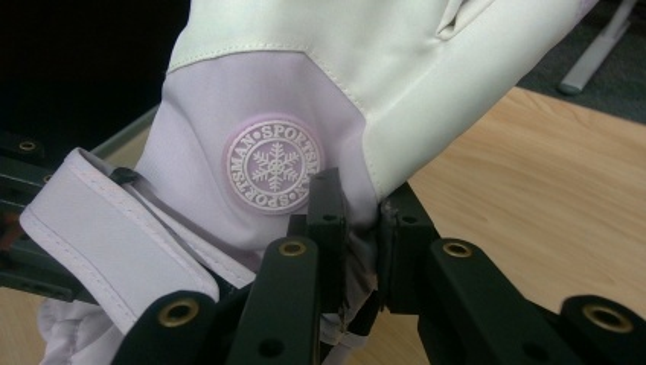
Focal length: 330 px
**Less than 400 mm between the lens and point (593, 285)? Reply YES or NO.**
YES.

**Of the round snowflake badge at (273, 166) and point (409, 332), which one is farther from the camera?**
Point (409, 332).

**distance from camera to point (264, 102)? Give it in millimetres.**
About 91 mm.

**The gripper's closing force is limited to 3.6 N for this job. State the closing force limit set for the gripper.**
The closing force limit is 3.6 N.

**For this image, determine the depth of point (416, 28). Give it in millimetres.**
About 88 mm.

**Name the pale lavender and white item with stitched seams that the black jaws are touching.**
A glove

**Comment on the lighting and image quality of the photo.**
The photo is somewhat dim and slightly soft, but the main details are still readable.

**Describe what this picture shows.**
A black robotic gripper is holding a white and pale lavender glove with a round snowflake emblem above a light wooden table.

